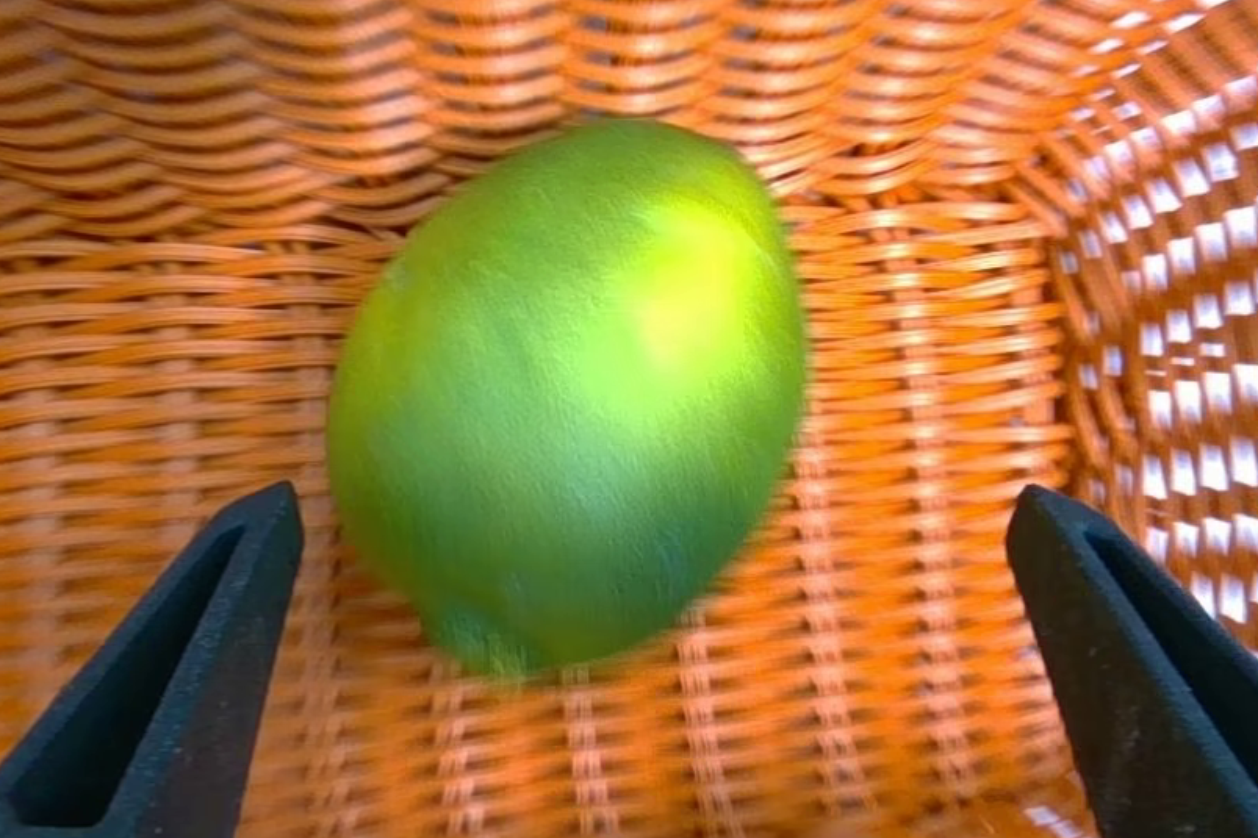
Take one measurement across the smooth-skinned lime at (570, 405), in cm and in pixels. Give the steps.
Real size ≈ 8.6 cm
Opposite edges: (373, 568), (786, 227)
Apparent size = √((786 - 373)² + (568 - 227)²) = 536 px
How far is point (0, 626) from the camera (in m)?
0.183
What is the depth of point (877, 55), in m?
0.165
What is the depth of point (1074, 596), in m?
0.108
